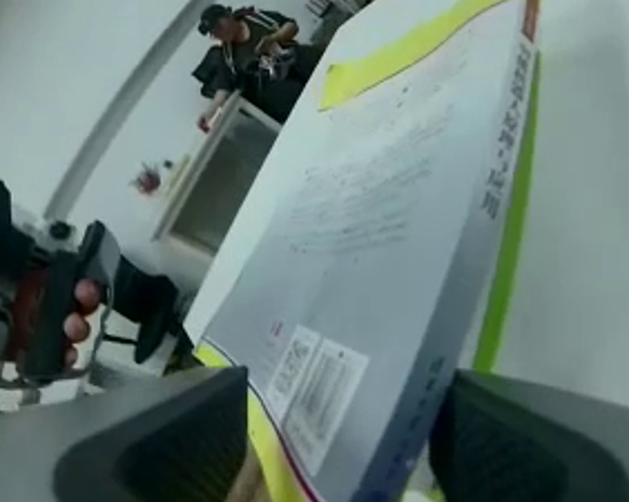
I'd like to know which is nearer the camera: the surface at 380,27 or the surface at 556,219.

The surface at 556,219

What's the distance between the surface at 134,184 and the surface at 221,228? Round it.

0.94 metres

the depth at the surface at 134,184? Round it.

2.04 metres

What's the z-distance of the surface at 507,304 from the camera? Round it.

0.13 metres

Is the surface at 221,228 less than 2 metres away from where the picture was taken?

Nope

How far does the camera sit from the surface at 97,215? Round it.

2.37 metres

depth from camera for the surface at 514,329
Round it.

0.12 metres

